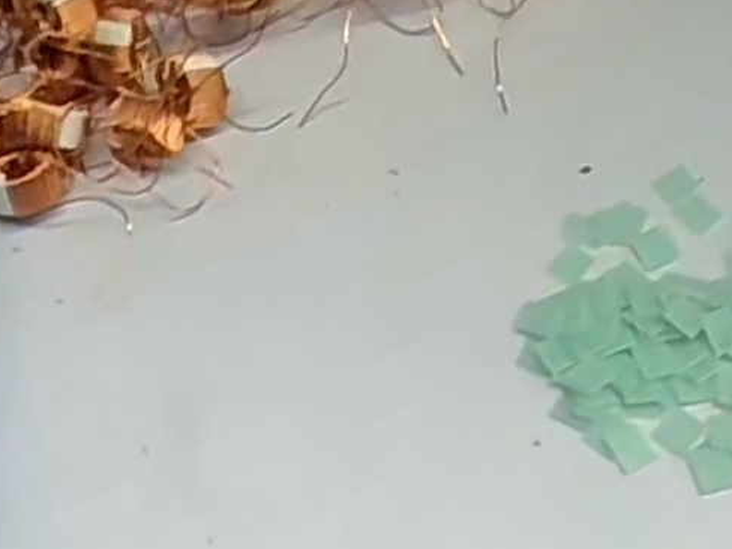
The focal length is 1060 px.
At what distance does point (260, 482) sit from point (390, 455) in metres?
0.037

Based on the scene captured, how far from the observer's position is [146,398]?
0.314 m

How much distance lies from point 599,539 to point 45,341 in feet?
0.561

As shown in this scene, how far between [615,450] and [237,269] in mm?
125

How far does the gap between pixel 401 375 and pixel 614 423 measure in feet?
0.201

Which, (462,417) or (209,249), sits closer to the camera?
(462,417)

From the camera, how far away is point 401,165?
34.3 cm

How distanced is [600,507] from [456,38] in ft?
0.540

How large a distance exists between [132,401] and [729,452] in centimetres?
16.9

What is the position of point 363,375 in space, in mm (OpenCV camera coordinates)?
(-1, 30, 313)

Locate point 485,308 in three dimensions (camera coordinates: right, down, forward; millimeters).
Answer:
(36, 10, 318)

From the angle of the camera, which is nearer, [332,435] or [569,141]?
[332,435]

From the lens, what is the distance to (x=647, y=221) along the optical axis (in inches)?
12.89

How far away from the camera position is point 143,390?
315 millimetres

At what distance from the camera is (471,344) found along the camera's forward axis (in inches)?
12.34

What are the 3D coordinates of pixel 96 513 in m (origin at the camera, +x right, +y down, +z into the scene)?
(-0.075, 0.067, 0.301)

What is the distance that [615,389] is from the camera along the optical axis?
30.0 centimetres

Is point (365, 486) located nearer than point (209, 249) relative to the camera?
Yes

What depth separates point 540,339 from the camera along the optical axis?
0.310 meters

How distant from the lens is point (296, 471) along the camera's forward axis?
301 mm

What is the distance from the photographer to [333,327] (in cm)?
32.1
